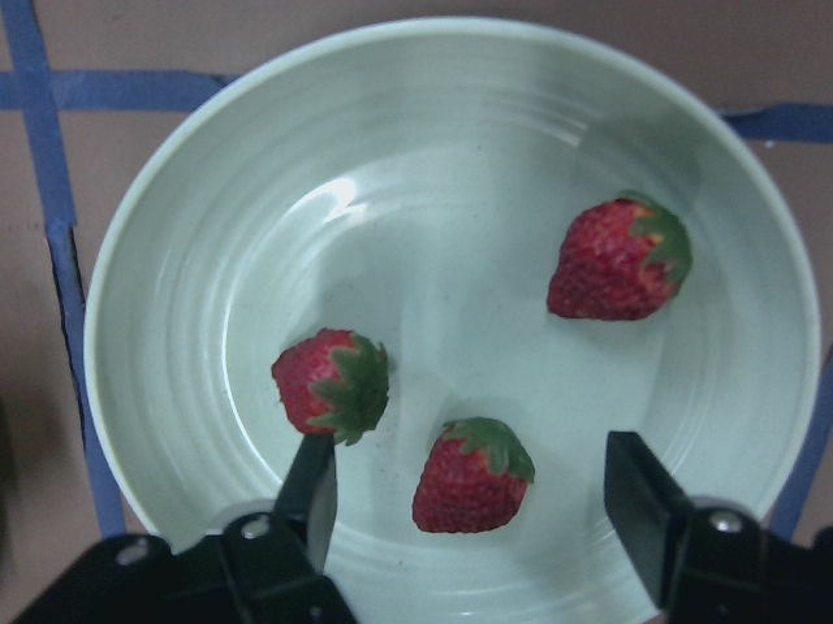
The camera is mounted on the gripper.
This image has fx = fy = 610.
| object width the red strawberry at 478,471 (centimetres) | 3.0 |
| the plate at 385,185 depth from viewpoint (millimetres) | 162 |
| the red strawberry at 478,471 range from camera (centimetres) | 17.4 |
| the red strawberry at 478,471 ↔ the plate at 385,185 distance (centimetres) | 8.4 |
